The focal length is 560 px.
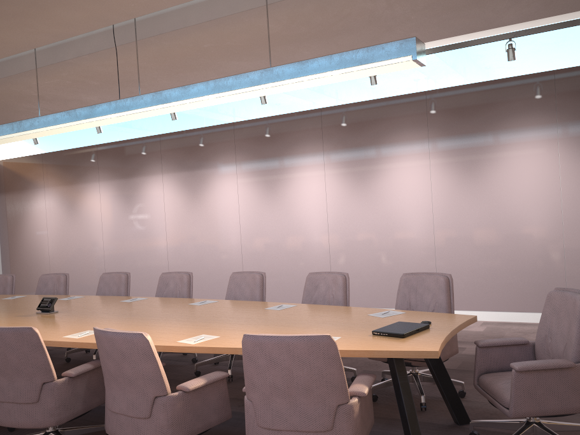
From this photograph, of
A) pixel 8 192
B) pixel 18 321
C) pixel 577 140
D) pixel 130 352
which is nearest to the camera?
pixel 130 352

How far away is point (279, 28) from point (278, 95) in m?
4.19

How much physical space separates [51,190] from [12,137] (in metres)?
6.32

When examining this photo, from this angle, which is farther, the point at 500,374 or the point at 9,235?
the point at 9,235

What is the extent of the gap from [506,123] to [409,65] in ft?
13.1

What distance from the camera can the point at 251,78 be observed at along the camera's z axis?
3955 mm

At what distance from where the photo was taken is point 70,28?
450 centimetres

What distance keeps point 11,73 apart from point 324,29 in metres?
3.23

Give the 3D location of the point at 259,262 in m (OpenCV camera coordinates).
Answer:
(-0.48, 0.70, 8.87)

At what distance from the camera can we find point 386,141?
7.77 metres

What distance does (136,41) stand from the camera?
181 inches

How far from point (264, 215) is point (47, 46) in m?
4.17

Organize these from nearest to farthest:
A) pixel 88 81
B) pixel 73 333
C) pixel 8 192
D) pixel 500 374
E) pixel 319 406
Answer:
pixel 319 406
pixel 500 374
pixel 73 333
pixel 88 81
pixel 8 192

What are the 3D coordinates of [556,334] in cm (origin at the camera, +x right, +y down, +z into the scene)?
(163, 71, 342)

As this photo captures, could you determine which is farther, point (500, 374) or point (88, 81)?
point (88, 81)

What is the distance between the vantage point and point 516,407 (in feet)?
10.1

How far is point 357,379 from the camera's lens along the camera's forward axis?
298 centimetres

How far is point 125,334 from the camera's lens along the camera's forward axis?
3000 mm

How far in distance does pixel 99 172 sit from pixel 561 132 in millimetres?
7797

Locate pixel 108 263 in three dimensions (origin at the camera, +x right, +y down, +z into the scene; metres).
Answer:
(-3.37, 0.86, 10.52)

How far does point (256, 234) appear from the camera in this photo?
8.87 m

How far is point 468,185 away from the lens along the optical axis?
7.25 m

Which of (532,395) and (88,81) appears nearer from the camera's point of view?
(532,395)
